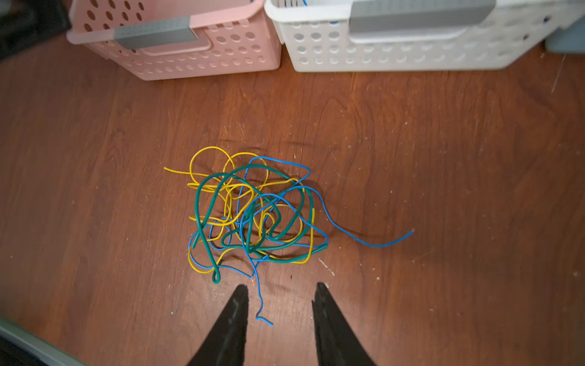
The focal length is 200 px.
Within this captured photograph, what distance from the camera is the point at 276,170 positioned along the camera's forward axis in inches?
8.45

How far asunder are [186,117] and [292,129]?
0.136 m

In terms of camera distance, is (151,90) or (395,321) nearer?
(395,321)

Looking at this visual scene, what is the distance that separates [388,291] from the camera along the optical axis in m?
0.182

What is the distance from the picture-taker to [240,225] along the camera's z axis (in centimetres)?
20.4

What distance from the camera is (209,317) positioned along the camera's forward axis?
8.37 inches

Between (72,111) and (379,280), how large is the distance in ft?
1.492

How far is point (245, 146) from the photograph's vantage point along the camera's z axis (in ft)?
0.753

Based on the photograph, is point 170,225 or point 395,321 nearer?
point 395,321

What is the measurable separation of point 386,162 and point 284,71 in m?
0.142

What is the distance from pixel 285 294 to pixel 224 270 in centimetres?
6.8

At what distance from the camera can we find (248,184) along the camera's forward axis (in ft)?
0.675

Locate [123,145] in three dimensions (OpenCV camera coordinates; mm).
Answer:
(-210, -43, 272)

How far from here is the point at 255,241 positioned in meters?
0.208

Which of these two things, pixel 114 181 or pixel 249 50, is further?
pixel 114 181

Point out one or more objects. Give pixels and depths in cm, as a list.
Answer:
- wooden table (443, 158): 18.6 cm

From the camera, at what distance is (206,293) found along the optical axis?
217 mm

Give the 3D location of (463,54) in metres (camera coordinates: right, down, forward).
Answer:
(0.148, -0.095, 0.167)
